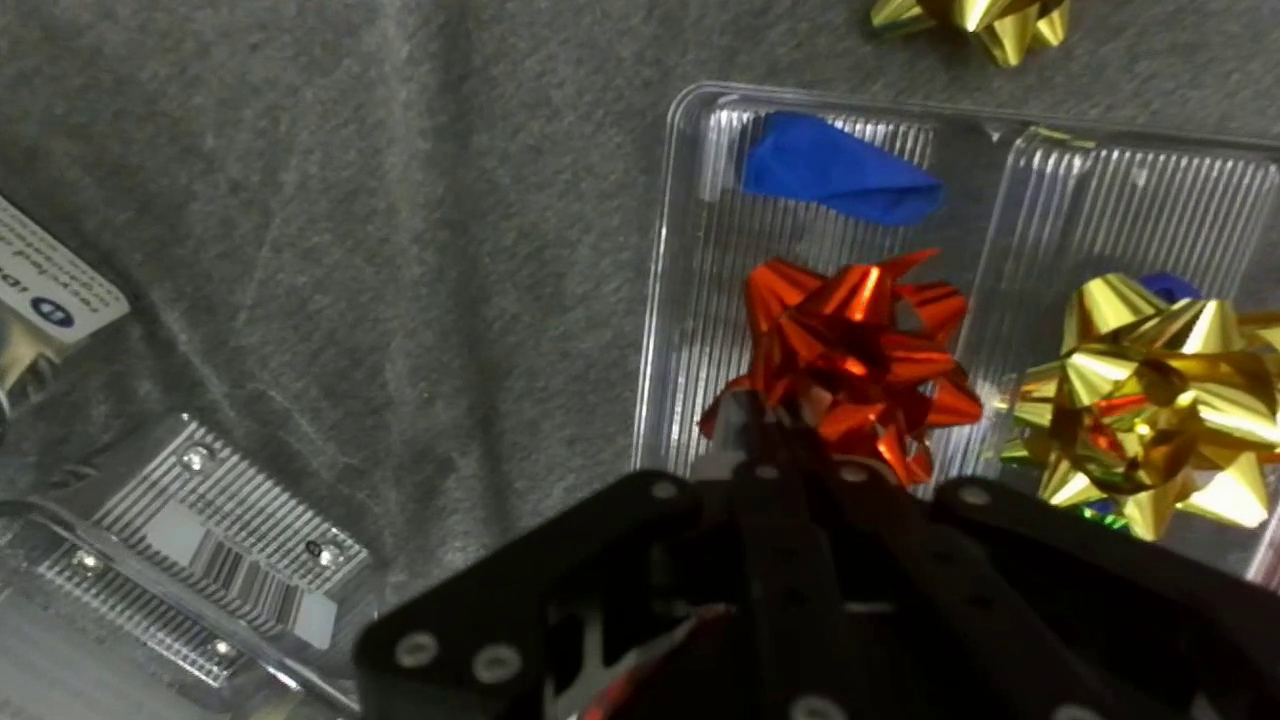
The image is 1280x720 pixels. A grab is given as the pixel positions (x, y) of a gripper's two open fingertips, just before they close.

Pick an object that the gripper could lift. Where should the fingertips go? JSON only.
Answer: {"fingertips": [[806, 266], [872, 67]]}

